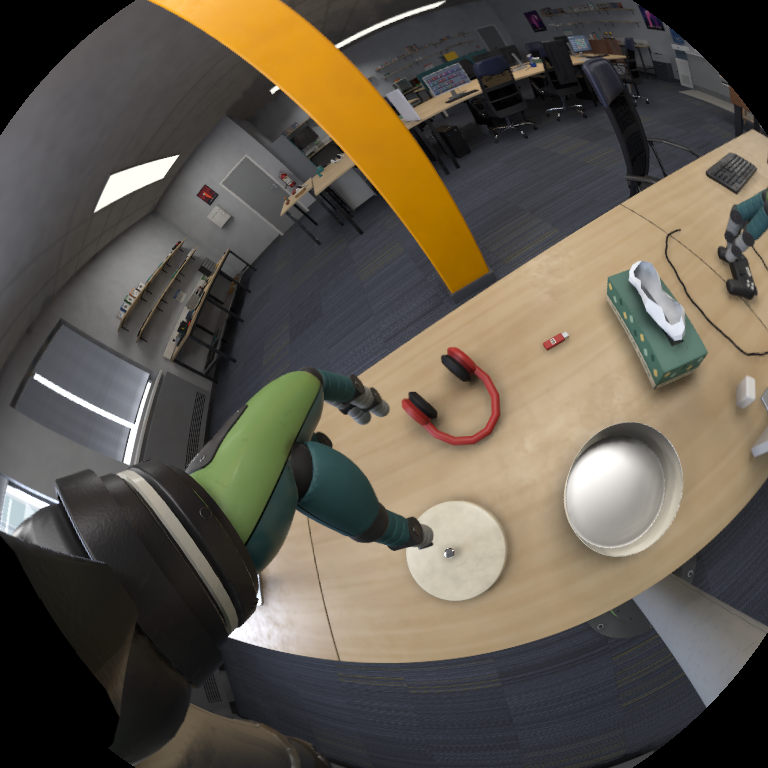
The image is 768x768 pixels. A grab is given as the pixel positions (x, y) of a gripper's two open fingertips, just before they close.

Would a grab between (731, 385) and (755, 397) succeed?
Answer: Yes

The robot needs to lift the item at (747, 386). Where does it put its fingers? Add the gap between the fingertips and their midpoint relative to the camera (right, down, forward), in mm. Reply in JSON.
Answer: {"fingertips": [[740, 377], [747, 411]], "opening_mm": 68, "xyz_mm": [649, 18, 175]}

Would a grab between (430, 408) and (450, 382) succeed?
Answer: No

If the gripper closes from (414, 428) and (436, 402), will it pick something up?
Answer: Yes

